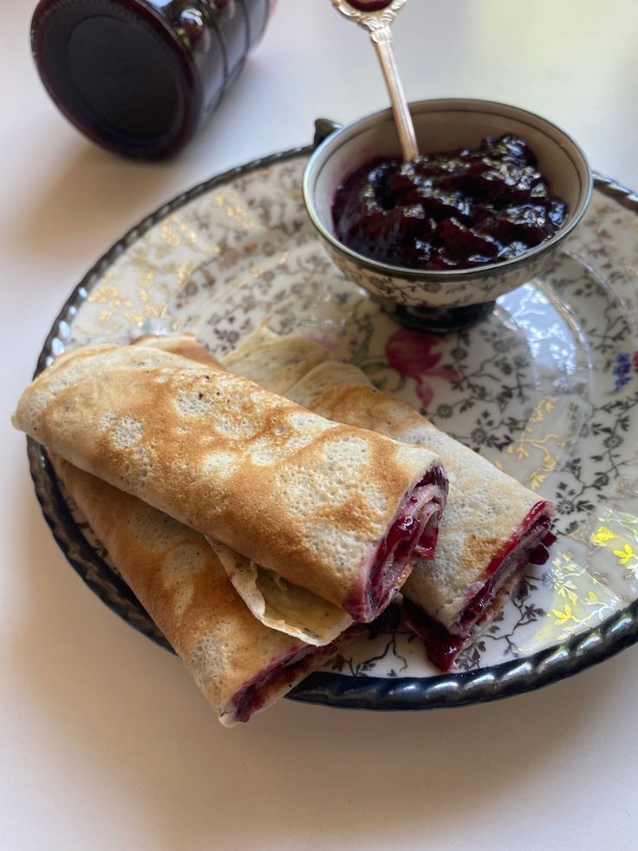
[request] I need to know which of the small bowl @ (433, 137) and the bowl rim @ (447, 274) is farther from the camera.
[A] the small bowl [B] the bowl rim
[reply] A
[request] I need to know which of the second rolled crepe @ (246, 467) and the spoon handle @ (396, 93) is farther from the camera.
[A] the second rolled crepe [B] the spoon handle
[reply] B
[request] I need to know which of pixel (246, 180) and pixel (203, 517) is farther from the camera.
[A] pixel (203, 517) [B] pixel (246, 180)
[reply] B
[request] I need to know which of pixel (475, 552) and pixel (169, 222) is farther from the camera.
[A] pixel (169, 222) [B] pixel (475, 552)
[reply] A
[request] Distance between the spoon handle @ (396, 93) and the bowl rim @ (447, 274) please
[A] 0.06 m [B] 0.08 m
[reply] B
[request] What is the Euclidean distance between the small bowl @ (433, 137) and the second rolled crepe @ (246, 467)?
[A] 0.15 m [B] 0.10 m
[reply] A
